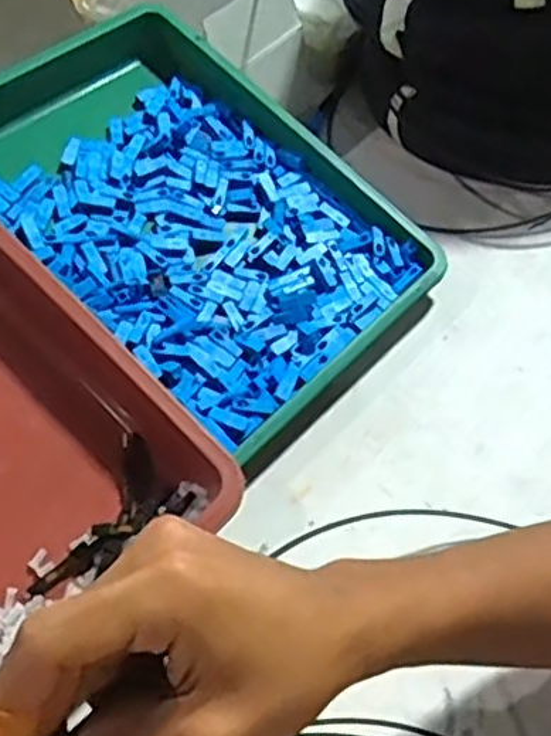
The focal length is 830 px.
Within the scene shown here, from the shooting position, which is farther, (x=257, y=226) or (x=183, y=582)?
(x=257, y=226)

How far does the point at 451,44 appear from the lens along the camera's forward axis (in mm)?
615

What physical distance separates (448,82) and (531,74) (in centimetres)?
6.6

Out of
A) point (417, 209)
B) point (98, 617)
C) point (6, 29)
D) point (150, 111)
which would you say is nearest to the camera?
point (98, 617)

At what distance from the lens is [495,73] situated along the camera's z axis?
613 millimetres

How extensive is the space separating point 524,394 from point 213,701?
341mm

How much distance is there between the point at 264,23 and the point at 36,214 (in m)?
0.25

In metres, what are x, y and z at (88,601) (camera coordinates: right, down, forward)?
(-0.057, 0.071, 0.256)

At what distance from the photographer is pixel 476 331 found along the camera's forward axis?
582 millimetres

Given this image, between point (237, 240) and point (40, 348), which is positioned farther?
point (237, 240)

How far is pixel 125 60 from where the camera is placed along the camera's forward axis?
0.67m

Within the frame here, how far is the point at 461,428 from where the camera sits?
0.53 meters

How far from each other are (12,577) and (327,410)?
220 millimetres

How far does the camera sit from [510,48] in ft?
1.94

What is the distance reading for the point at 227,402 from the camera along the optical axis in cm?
52.4

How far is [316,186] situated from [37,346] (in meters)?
0.23

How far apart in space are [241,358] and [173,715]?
0.30 m

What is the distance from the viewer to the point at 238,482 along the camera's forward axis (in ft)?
1.57

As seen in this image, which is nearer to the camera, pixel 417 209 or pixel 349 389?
pixel 349 389

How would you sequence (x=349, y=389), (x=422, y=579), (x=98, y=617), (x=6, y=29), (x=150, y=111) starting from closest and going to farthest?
(x=98, y=617) → (x=422, y=579) → (x=349, y=389) → (x=150, y=111) → (x=6, y=29)

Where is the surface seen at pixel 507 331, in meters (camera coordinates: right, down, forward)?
(0.164, -0.026, 0.574)

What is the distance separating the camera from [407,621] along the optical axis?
0.30 meters

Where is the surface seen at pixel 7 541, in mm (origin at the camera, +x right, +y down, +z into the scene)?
(-155, 100, 490)
